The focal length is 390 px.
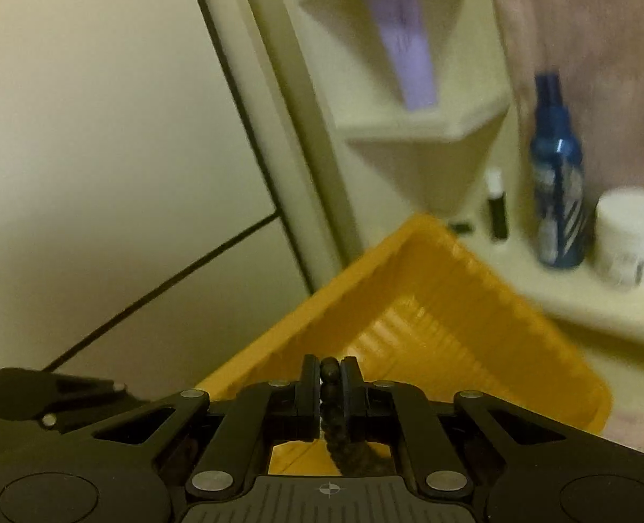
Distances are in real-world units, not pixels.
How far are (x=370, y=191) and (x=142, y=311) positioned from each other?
313mm

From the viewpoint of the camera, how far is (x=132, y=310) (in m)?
0.456

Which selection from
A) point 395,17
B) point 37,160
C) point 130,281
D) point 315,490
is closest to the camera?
point 315,490

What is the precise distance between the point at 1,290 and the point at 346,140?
0.413 meters

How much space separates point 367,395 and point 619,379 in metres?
0.309

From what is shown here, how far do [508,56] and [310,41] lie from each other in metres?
0.164

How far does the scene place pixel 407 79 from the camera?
0.289 metres

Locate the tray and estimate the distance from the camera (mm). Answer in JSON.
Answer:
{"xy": [410, 307], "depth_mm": 300}

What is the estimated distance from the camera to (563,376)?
0.786 feet

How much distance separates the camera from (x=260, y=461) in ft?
0.214

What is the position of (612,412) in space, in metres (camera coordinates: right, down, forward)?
(0.231, 0.121, 0.238)

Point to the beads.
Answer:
(330, 369)

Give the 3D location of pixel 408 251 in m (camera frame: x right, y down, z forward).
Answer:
(0.062, -0.007, 0.281)

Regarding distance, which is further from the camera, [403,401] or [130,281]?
[130,281]

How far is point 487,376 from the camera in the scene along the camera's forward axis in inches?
11.07

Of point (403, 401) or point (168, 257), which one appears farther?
point (168, 257)

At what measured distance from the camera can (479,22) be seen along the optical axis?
0.271 m

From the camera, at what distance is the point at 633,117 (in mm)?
204

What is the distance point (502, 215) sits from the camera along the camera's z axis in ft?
1.019
